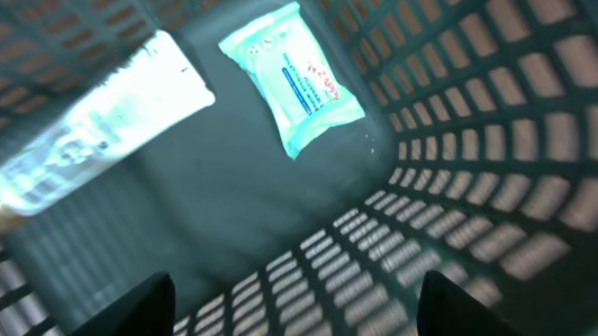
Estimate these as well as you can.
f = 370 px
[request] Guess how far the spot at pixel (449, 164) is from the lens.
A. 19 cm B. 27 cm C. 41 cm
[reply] B.
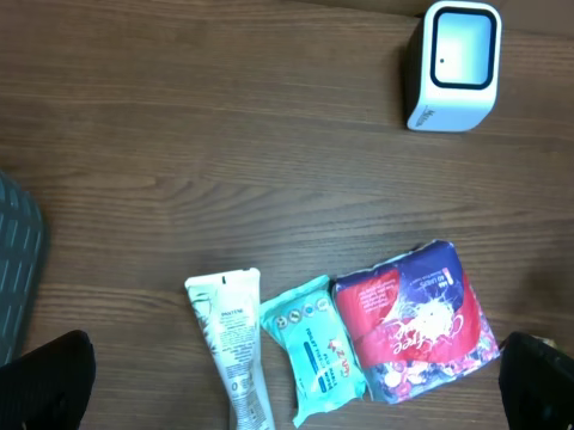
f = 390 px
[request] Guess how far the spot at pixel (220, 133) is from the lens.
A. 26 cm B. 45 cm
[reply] B.
